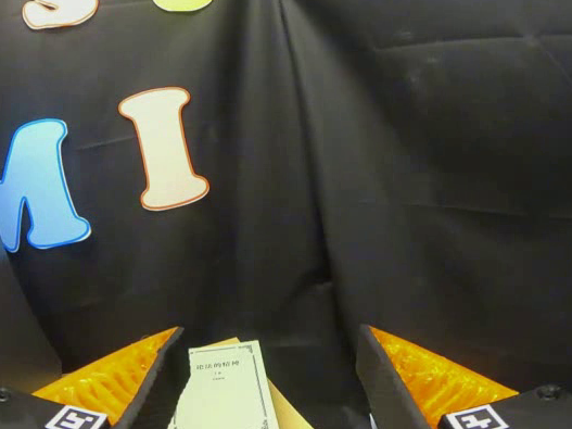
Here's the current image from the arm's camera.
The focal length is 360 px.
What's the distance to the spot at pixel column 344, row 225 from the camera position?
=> 75.8 centimeters
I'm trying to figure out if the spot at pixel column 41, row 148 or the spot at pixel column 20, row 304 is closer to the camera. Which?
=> the spot at pixel column 20, row 304
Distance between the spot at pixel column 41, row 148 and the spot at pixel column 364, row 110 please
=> 67.0 centimeters
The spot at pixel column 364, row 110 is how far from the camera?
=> 68.2 centimeters
